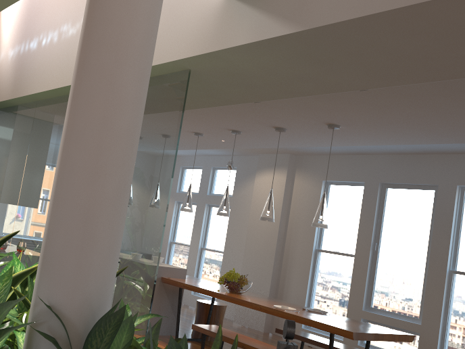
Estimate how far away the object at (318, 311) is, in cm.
607.1
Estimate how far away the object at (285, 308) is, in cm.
586.1
